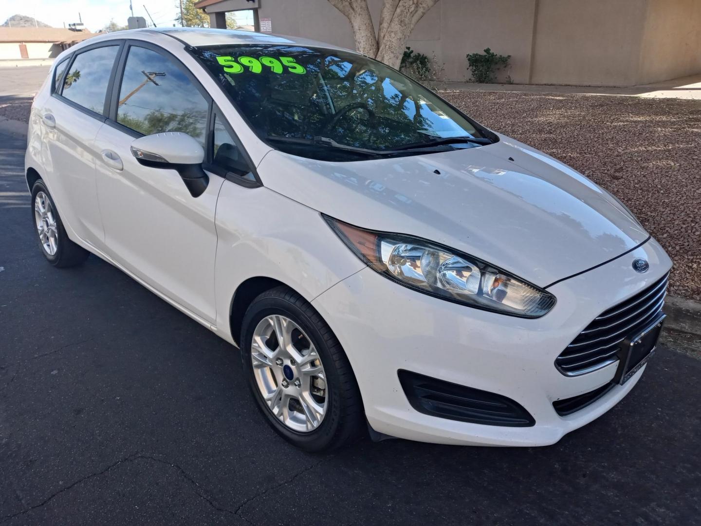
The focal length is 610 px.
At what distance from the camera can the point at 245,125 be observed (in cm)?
294

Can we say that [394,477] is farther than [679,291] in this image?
No

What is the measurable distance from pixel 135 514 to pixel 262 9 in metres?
26.0

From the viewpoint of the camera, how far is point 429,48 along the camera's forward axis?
19859 mm

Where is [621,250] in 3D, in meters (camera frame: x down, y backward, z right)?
(-0.05, -2.60, 1.15)

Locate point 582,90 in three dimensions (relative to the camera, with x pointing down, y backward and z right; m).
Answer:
(-4.19, -14.86, 5.64)

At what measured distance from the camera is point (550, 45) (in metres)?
16.7

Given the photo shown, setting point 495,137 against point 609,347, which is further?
point 495,137

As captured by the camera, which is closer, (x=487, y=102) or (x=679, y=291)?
(x=679, y=291)

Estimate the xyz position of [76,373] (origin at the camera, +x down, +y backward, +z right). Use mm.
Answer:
(627, -3480, -1557)

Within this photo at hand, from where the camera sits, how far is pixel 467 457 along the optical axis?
110 inches

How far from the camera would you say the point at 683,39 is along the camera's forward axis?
17375 mm

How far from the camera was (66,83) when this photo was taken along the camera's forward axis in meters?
4.54

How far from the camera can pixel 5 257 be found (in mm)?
5258

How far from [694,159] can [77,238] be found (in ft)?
21.6

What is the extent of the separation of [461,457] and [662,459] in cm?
89

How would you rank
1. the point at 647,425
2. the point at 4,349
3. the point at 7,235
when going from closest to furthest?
the point at 647,425
the point at 4,349
the point at 7,235

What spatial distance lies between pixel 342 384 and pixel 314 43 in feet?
8.28

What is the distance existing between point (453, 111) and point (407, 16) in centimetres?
680

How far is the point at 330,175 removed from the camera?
267cm

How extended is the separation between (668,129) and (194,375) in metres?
8.04

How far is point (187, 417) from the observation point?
10.1 feet

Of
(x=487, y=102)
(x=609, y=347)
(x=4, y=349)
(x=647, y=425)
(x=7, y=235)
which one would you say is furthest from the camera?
(x=487, y=102)
